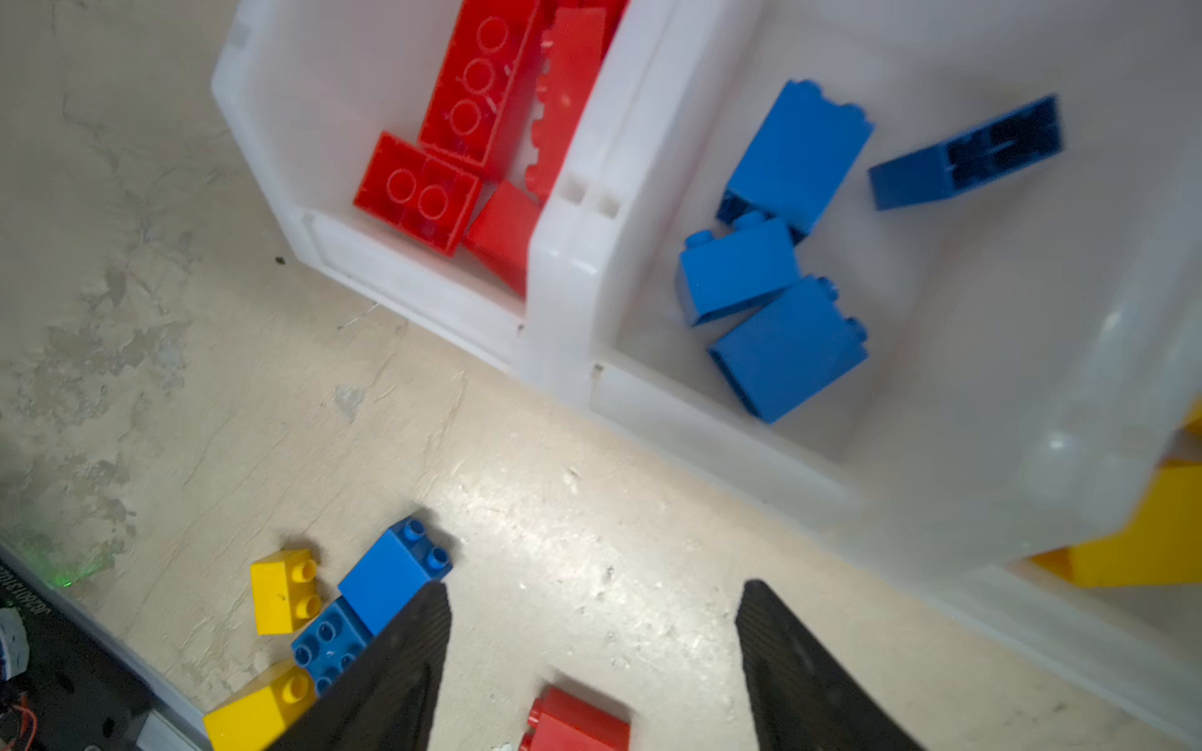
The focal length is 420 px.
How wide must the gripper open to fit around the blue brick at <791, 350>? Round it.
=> 4 centimetres
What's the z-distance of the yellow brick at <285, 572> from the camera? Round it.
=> 20 centimetres
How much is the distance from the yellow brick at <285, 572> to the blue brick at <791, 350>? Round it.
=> 23 centimetres
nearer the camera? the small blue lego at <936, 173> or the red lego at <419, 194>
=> The small blue lego
